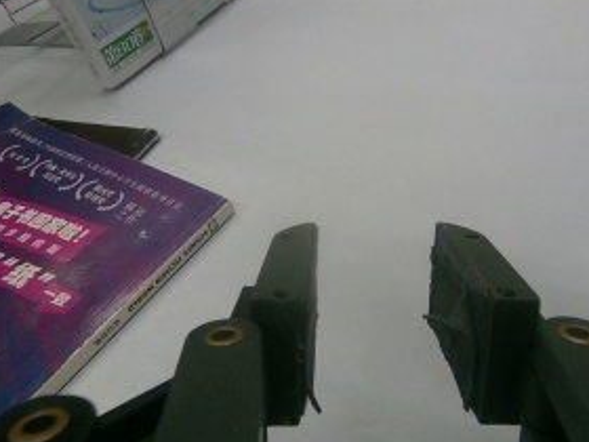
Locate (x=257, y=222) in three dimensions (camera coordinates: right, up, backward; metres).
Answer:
(-0.016, -0.001, -0.210)

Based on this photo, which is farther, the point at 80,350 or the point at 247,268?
the point at 247,268

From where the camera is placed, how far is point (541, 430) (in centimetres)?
6.6

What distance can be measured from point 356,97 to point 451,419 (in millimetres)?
187

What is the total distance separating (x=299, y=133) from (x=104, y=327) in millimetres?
137

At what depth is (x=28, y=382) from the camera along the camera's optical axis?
0.526 feet

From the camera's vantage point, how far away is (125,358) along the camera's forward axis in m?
0.174

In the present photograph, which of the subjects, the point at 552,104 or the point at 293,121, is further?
the point at 293,121

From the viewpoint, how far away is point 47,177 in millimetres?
238

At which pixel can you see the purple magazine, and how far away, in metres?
(24, 262), 0.199 metres

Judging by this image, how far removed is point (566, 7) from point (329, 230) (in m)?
0.237

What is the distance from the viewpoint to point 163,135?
10.97 inches

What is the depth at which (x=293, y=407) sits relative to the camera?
7.7 cm

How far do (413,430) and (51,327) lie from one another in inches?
5.24

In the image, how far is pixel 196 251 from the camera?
0.667 feet

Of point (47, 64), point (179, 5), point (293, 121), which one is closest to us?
point (293, 121)

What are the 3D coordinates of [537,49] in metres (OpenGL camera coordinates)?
(0.145, 0.102, -0.261)

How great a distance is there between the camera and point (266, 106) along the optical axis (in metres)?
0.278
